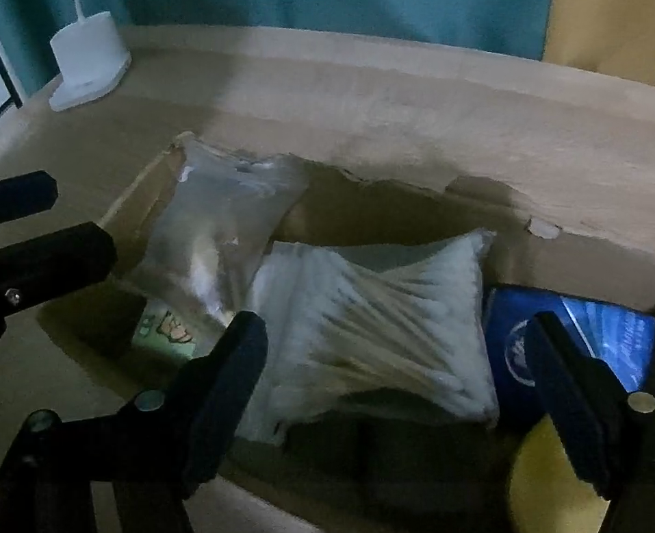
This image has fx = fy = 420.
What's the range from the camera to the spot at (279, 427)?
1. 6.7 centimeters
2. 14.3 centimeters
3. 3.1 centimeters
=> 2.
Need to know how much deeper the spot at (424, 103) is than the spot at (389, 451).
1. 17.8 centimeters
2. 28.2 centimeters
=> 1.
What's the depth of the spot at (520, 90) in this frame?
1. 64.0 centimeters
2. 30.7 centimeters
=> 2.
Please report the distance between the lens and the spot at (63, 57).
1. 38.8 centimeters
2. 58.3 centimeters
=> 1.
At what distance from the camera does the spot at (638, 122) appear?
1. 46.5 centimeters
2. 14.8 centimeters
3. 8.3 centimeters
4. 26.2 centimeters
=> 4.
